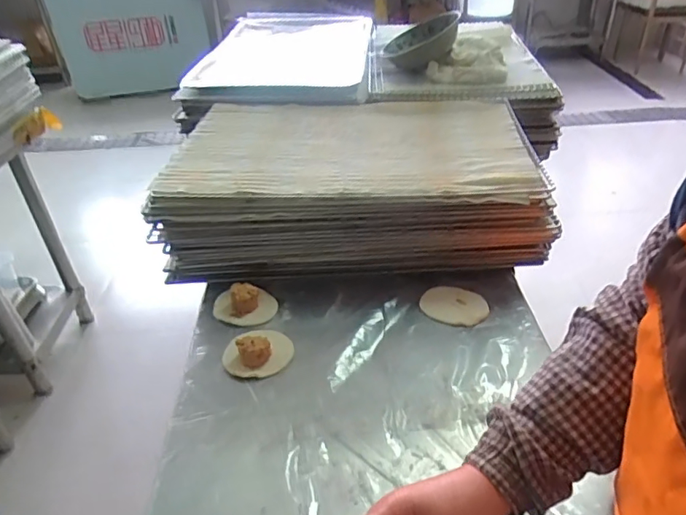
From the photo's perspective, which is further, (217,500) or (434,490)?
(217,500)

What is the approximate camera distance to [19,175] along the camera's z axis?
1674 millimetres

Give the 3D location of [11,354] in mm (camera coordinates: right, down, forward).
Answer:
(-1007, 294, 1652)

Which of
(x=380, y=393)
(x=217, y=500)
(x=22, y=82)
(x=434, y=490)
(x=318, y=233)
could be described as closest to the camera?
(x=434, y=490)

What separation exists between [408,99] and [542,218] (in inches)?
17.98

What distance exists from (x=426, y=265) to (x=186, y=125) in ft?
2.16

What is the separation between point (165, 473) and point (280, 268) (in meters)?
0.35

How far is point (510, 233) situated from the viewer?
0.79 meters

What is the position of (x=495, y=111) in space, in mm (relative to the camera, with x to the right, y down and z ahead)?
(309, -294, 1053)

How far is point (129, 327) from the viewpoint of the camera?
6.508ft

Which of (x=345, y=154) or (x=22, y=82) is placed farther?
(x=22, y=82)

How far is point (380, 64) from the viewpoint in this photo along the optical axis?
1276 mm

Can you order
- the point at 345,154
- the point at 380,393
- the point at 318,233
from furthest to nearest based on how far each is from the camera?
the point at 345,154 → the point at 318,233 → the point at 380,393

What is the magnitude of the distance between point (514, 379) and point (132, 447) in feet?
4.29

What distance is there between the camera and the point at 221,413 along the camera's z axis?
0.64 metres

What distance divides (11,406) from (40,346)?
181 mm

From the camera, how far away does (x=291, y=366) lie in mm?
701

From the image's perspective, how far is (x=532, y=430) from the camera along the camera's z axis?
0.37 m

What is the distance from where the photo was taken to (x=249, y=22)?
1.54 metres

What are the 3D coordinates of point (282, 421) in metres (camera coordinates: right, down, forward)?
(-0.071, 0.194, 0.630)

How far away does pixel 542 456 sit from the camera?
1.173ft

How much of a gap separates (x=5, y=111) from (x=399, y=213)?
4.167ft

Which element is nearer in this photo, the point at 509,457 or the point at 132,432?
the point at 509,457
